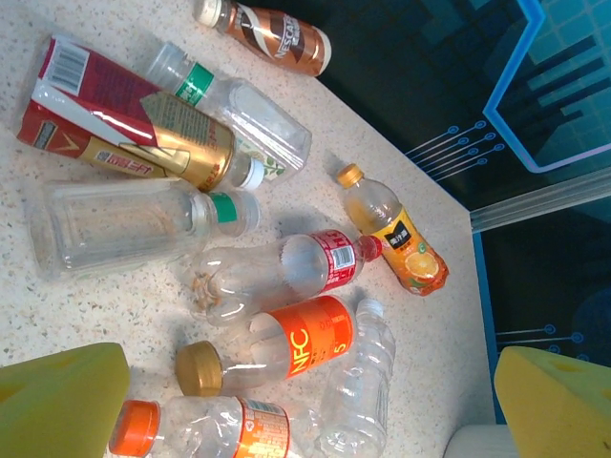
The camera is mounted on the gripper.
Advancing 30 in: do the gripper fingertips stop short of the juice bottle at [396, 239]? (Y/N)
N.
How should the gripper move laterally to back off from the juice bottle at [396, 239]: to the right or to the left?
Left.
Gripper stays still; the red-label bottle at [286, 272] moves. Left or right in the image to align?
Right.
